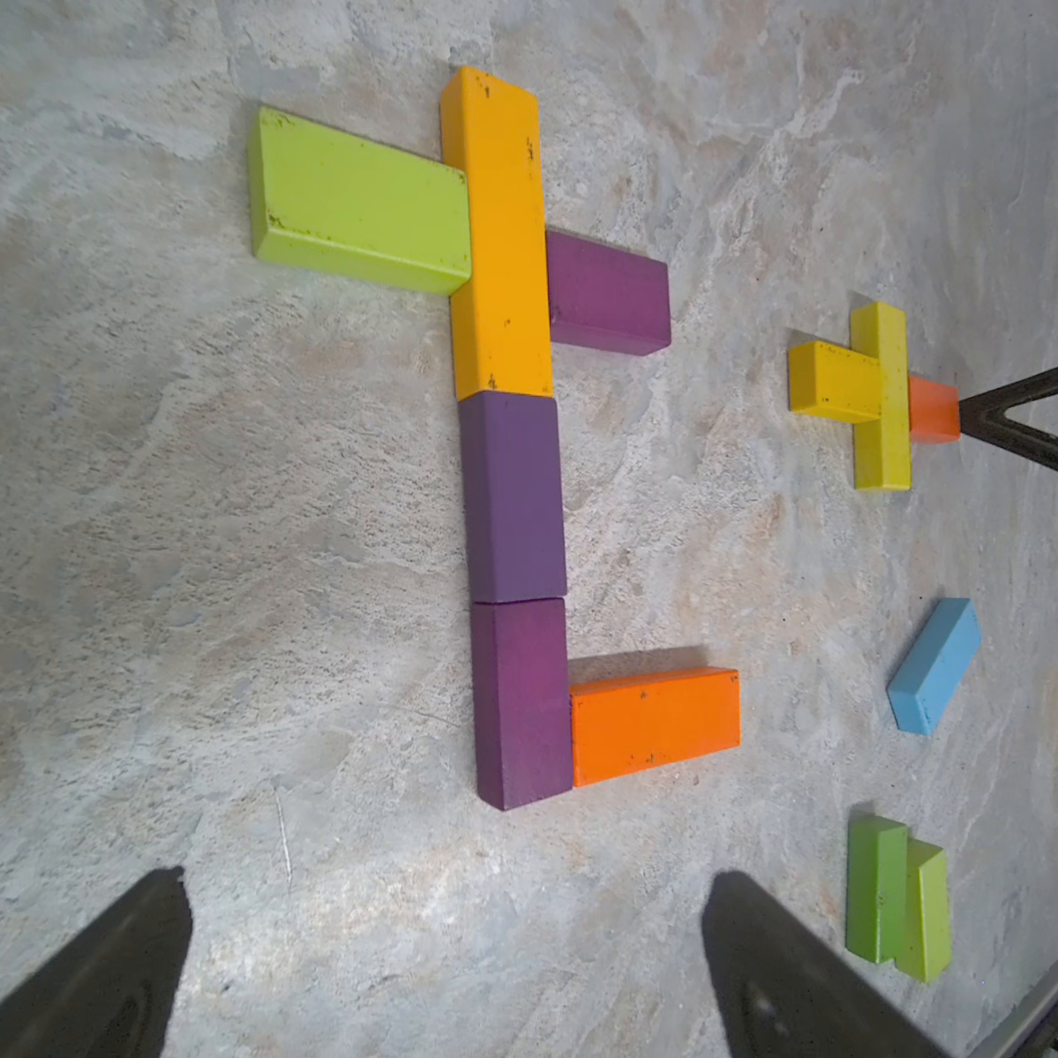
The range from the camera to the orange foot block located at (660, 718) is 208 millimetres.
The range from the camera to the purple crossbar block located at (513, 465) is 179 millimetres.
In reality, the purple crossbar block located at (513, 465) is 31 millimetres wide.
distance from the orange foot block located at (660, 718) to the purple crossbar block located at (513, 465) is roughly 101 millimetres
